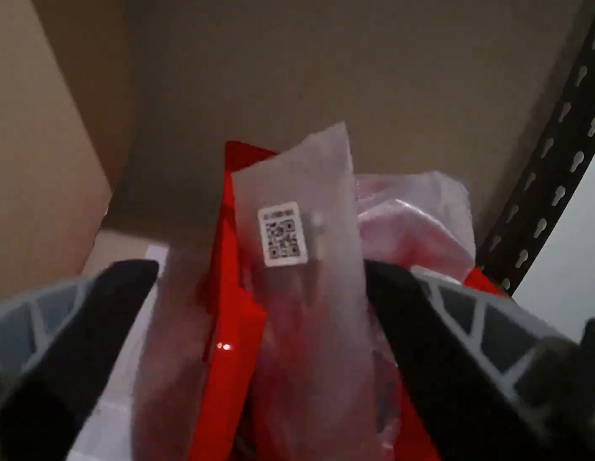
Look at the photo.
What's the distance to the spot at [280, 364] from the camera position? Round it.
Depth: 11 centimeters.
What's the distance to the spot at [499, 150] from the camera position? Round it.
Depth: 40 centimeters.
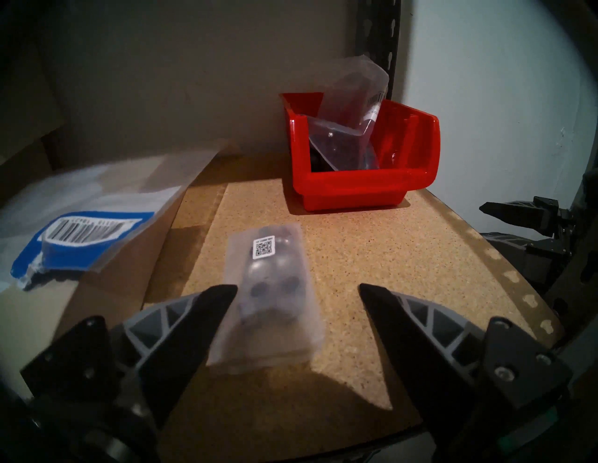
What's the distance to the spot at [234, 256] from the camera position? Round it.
Depth: 14 centimeters.
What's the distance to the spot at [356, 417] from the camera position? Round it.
Depth: 7 centimeters.
